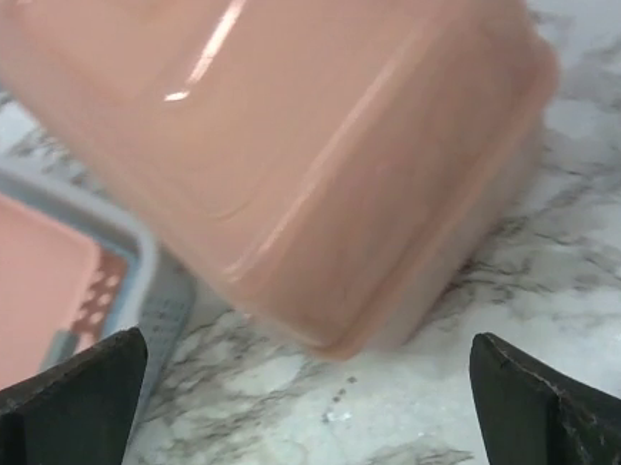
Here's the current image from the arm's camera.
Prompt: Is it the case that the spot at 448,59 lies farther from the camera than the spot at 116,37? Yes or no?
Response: No.

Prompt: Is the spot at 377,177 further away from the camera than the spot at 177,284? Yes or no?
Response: No.

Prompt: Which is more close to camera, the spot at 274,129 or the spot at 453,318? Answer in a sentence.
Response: Comparing the spot at 274,129 and the spot at 453,318, the smaller distance from the camera belongs to the spot at 274,129.

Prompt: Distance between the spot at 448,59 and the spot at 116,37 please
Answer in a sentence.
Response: The spot at 448,59 and the spot at 116,37 are 18.7 centimetres apart.

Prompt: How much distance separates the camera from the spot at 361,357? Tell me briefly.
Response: The depth of the spot at 361,357 is 41.8 centimetres.

